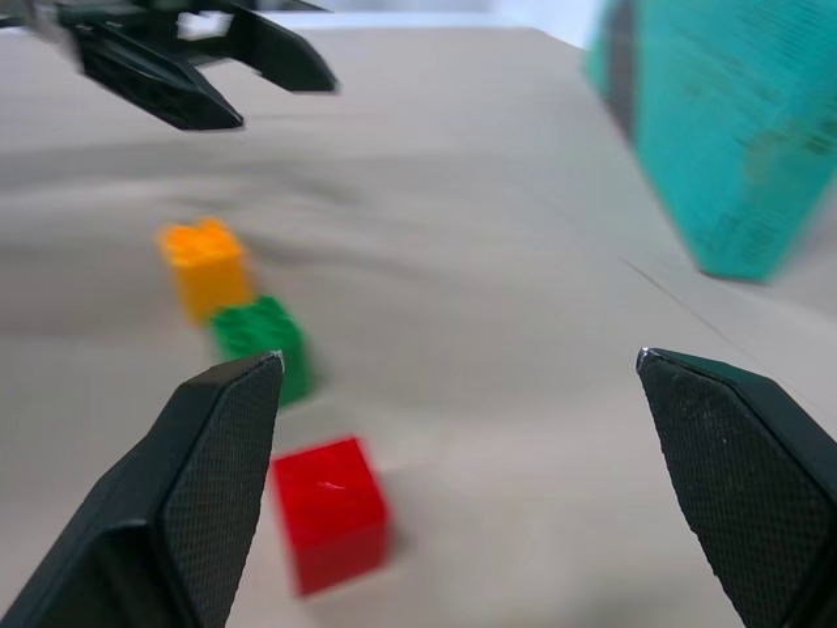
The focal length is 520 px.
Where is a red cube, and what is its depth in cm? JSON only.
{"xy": [332, 504], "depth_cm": 14.3}
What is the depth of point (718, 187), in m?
0.31
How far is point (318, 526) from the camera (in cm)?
13.8
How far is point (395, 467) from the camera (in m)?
0.20
